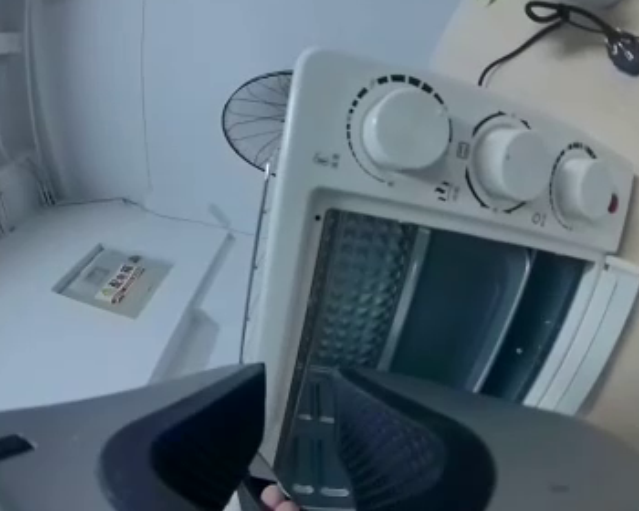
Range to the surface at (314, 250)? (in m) 0.154 meters
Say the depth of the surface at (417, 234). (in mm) 391 millimeters
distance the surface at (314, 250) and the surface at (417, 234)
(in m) 0.280 meters
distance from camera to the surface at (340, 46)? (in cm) 122.7 centimeters
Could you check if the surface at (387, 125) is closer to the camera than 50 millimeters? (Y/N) N
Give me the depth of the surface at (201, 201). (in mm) 1789 millimeters
